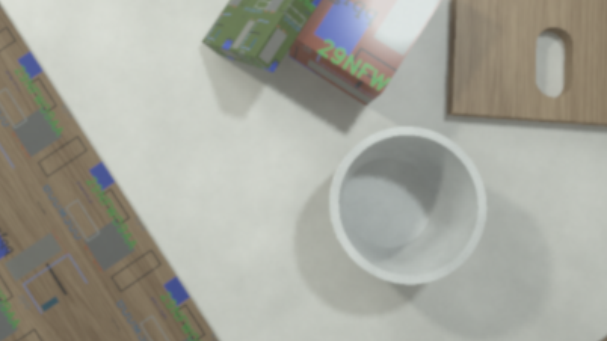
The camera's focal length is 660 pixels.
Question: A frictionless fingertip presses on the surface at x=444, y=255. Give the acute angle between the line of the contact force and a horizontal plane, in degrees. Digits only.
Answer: 6

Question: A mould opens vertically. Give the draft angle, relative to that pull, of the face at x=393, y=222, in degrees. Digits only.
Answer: 90

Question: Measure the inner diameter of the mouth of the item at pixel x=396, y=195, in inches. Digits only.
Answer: 3

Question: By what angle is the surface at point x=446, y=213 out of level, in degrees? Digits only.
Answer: 77

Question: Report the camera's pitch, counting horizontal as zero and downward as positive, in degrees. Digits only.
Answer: 86

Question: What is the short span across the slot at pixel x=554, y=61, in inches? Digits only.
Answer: 1

